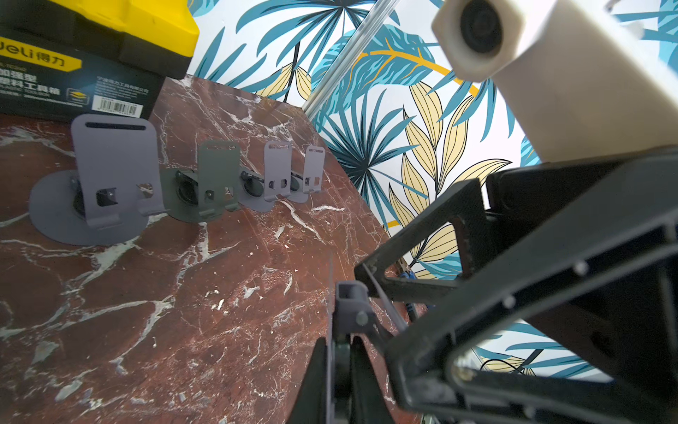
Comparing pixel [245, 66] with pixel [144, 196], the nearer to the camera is pixel [144, 196].
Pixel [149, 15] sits 210 millimeters from the camera.
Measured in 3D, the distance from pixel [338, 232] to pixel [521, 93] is 437 millimeters.
